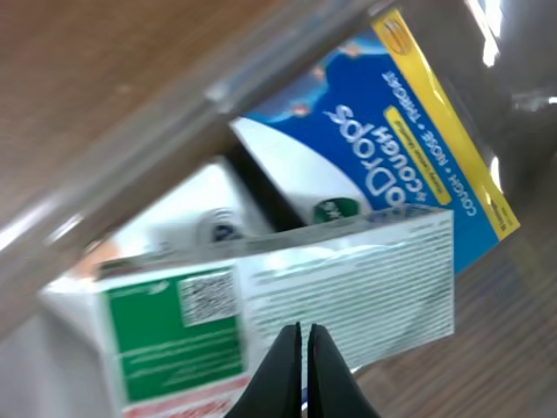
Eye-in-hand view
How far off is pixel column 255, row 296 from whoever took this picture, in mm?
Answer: I'd estimate 117 millimetres.
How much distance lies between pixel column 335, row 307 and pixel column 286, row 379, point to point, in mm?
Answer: Best guess: 62 millimetres.
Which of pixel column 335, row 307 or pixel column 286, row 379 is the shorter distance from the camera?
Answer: That would be pixel column 286, row 379.
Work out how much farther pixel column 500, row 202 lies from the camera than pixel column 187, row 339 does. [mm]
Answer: Approximately 43 millimetres.
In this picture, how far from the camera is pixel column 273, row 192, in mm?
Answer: That's 156 millimetres.
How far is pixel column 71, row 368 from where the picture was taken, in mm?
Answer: 192 millimetres from the camera.
